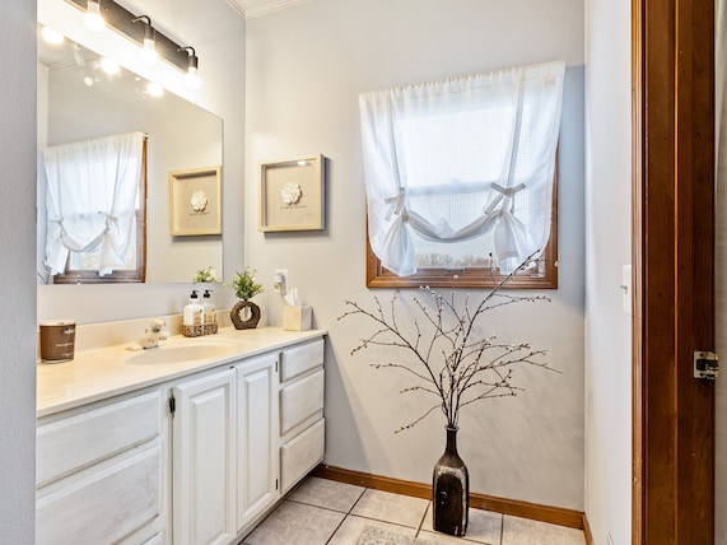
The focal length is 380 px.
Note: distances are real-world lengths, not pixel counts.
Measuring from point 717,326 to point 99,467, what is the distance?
5.04 ft

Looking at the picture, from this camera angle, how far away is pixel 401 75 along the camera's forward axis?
6.82 feet

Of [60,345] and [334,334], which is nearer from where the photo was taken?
[60,345]

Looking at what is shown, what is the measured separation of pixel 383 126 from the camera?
6.55 feet

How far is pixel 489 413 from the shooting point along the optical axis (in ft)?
6.24

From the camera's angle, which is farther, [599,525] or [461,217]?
[461,217]

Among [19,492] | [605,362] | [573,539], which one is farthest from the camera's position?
[573,539]

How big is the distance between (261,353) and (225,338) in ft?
1.17

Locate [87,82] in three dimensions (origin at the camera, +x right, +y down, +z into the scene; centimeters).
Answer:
(-115, -79, 161)

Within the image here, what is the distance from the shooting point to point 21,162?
0.60m

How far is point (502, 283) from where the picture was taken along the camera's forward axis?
1845 mm

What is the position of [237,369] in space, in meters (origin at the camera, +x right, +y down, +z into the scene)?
(-0.51, 0.39, 1.55)

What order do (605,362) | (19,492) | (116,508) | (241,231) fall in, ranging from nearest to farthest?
(19,492), (116,508), (605,362), (241,231)

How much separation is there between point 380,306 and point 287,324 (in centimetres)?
53

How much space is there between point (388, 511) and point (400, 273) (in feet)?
3.88

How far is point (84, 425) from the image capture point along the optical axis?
1.02m

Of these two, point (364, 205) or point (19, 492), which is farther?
point (364, 205)

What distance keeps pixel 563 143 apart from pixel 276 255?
1655mm

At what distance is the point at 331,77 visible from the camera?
2.23 m

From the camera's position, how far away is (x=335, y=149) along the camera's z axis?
2.21 metres

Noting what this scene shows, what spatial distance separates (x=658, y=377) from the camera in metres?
0.82

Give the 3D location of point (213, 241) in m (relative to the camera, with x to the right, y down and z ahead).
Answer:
(-0.86, -0.18, 2.21)

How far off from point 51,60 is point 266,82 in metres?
1.14
